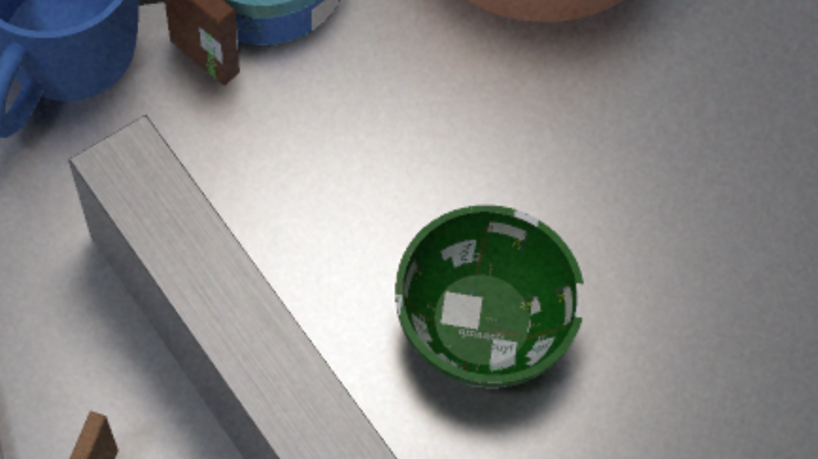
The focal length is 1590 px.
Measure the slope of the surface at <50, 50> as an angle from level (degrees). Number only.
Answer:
88
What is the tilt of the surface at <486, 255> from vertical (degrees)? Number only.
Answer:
38
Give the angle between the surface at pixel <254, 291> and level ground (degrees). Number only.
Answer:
0
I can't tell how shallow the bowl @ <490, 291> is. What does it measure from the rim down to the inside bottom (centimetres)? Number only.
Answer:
3.5
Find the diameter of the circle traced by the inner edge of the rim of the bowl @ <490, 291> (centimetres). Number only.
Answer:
7.9
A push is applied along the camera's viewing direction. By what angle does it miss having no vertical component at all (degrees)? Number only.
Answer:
66
